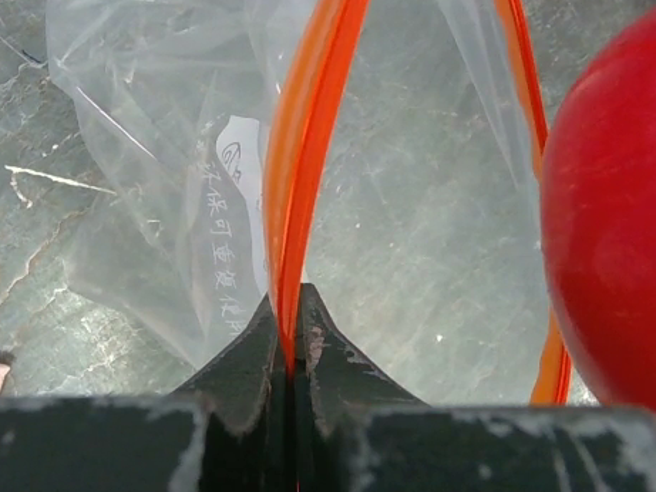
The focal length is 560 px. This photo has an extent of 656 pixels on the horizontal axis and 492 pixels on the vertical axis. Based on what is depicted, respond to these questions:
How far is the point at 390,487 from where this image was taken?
31 mm

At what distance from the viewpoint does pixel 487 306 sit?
0.39m

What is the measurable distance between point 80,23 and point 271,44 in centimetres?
10.6

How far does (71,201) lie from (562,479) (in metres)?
0.32

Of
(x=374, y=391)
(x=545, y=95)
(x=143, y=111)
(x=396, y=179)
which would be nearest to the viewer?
(x=374, y=391)

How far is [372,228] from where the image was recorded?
1.168 feet

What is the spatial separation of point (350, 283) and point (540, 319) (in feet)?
0.48

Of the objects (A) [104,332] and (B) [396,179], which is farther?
(B) [396,179]

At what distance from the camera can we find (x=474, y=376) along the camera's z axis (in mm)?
392

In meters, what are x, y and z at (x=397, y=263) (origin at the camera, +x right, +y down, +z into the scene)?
(0.045, 0.011, 0.364)

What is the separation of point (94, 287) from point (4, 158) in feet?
0.28

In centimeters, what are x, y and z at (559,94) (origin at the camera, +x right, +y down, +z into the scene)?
(15.9, -10.5, 38.4)

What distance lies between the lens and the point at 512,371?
0.40 m

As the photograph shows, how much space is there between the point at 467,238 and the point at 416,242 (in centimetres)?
3.7

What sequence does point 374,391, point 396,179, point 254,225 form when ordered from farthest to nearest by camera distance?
point 396,179 > point 254,225 > point 374,391

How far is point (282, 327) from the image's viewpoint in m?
0.11

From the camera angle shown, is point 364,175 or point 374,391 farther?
point 364,175

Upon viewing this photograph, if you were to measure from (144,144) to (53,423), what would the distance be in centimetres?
29.9

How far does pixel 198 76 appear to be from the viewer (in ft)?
1.03

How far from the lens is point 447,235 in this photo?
1.221 ft

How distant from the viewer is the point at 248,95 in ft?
1.06

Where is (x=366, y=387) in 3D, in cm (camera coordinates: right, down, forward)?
(0.5, 2.0, 8.1)

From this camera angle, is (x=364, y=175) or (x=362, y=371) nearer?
(x=362, y=371)
